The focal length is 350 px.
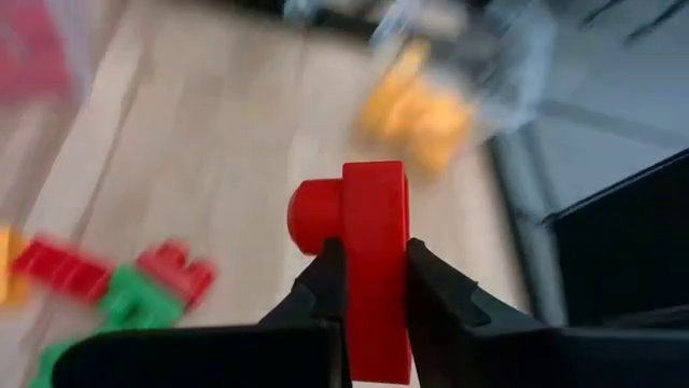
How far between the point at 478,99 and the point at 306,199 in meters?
0.564

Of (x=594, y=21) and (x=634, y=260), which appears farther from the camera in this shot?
(x=594, y=21)

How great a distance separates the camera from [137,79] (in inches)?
16.28

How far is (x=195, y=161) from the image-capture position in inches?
15.26

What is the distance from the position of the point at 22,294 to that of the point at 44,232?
56mm

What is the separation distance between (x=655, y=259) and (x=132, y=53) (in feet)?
5.118

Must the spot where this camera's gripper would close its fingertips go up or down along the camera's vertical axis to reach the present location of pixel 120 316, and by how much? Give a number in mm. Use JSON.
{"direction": "down", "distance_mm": 80}

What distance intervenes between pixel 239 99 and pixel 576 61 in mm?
3068

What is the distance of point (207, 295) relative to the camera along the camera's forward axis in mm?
328

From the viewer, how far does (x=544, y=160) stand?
1956mm

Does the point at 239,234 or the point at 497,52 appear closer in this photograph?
the point at 239,234

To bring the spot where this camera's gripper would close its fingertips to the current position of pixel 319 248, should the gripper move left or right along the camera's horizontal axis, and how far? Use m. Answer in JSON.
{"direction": "left", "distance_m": 0.019}

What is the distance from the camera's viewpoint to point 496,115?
1.896 ft

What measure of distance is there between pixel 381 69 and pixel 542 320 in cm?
42.1

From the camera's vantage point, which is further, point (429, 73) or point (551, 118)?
point (551, 118)

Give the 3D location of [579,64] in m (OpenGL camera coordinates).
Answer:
(1.801, 1.013, -2.654)

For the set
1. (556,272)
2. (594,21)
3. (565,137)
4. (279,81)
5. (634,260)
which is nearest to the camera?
(279,81)

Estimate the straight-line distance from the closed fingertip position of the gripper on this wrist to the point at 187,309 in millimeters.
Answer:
265

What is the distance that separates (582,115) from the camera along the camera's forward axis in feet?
7.608

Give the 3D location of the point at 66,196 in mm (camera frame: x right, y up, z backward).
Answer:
(-269, -1, -330)

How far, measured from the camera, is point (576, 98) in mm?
2396

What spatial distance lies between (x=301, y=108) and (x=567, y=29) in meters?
3.335

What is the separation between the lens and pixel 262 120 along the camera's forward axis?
17.39 inches

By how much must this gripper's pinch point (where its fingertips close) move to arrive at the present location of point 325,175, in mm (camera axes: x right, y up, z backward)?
(-36, 44, -323)

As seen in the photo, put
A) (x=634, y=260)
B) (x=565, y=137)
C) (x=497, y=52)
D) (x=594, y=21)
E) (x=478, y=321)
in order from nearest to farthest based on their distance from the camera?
(x=478, y=321)
(x=497, y=52)
(x=634, y=260)
(x=565, y=137)
(x=594, y=21)

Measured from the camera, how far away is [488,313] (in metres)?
0.064

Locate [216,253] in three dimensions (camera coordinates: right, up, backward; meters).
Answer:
(-0.130, -0.058, -0.348)
